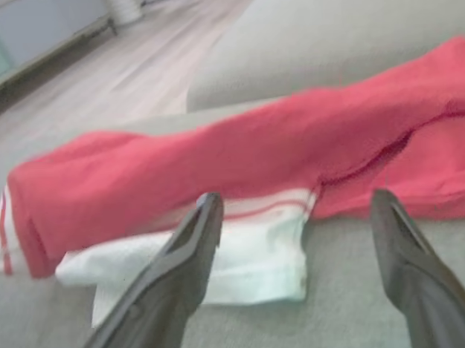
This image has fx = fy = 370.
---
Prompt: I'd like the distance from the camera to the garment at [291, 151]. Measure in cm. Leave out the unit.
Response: 20.5

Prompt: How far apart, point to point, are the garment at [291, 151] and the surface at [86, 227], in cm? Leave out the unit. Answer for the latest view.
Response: 12.2

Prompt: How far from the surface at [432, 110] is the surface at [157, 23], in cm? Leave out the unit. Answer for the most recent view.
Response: 303.4

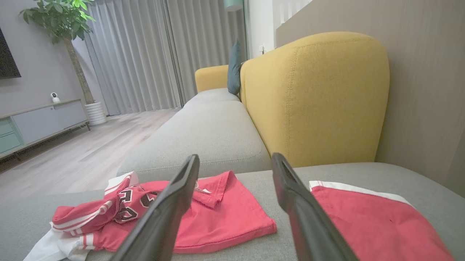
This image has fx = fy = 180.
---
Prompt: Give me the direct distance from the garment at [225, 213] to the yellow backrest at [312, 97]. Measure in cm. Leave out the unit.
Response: 36.5

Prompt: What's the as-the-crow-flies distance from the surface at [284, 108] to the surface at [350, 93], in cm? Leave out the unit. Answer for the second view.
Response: 17.0

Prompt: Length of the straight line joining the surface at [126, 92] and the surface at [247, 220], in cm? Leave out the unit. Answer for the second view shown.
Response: 408.0

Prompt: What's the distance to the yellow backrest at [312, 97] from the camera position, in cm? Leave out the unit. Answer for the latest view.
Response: 46.4

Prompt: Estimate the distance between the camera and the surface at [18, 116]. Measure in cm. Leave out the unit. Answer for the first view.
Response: 210.4

